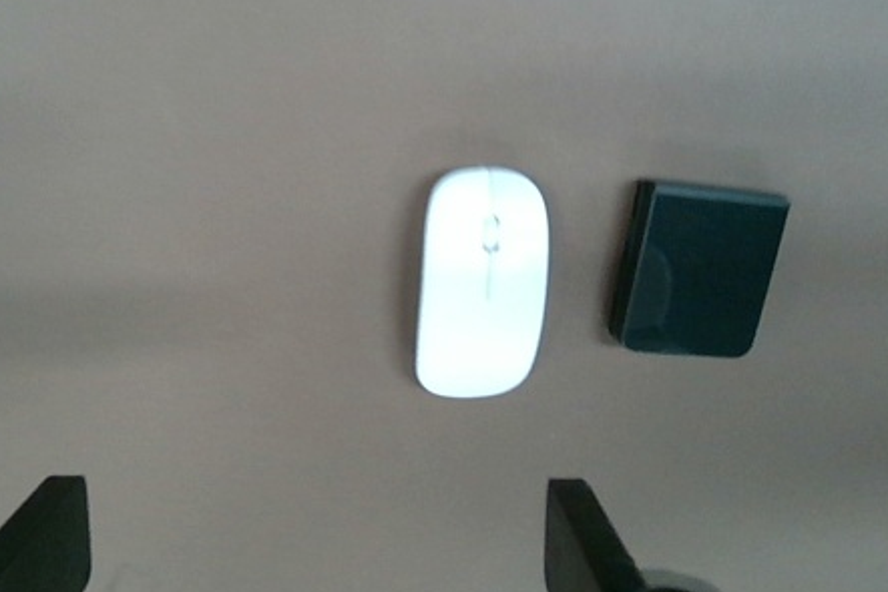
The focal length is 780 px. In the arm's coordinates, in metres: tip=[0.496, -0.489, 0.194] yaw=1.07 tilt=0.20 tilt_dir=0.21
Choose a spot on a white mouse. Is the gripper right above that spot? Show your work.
White mouse: pixel (487, 247)
Going straight down, the gripper lands at: (284, 263)
Offset right in the picture: about 0.087 m
Offset up in the picture: about 0.009 m
Picture right, in the arm's axes = (cos(yaw), sin(yaw)) = (cos(1.07), sin(1.07)) = (0.480, 0.877)
Picture up, in the arm's axes = (-sin(yaw), cos(yaw)) = (-0.877, 0.480)
Move = offset right * picture right + offset up * picture up = 0.087 * (0.480, 0.877) + 0.009 * (-0.877, 0.480) = (0.034, 0.081) m
New position = tip + move = (0.496, -0.489) + (0.034, 0.081) = (0.530, -0.408) m
Length of the move = sqrt(0.034^2 + 0.081^2) = 0.088 m
Lined up (within 0.02 m)? 0.088 >= 0.02, so no
